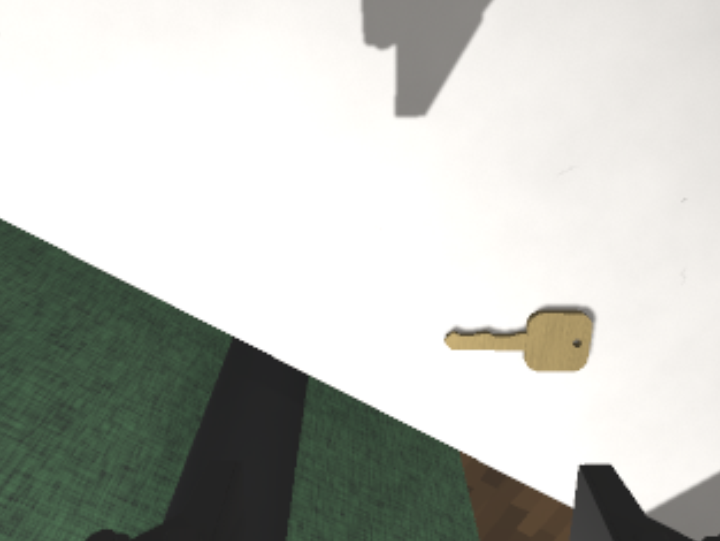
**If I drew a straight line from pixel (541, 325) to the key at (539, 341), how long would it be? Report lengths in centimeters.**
My estimate is 0.7 cm.

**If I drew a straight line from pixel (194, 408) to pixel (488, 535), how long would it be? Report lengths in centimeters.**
My estimate is 80.2 cm.

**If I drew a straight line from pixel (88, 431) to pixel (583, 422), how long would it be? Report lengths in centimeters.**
My estimate is 43.1 cm.

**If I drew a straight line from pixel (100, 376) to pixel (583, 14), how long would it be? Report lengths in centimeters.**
My estimate is 54.9 cm.

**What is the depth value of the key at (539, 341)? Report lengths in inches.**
It's roughly 10.9 in from the lens.

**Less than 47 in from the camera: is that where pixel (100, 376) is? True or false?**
true

